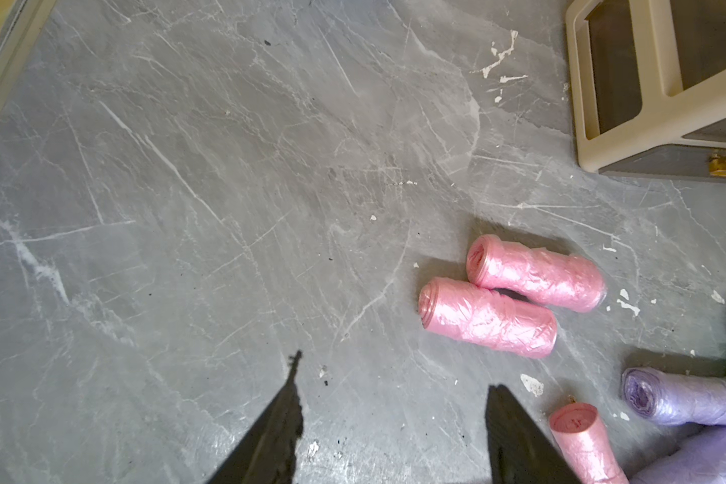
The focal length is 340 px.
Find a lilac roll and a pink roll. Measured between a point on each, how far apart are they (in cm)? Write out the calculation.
Lilac roll: at (670, 399), depth ≈ 25.7 cm
Pink roll: at (556, 279), depth ≈ 25.7 cm
Gap across the image ≈ 12.2 cm
Depth gap = 25.7 - 25.7 = 0.0 cm
Total distance = √(gap across the image² + depth gap²) = √(12.2² + 0.0²) = 12.2 cm
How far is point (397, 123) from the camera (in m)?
0.291
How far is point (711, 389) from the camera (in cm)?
27.0
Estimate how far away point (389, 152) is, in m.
0.286
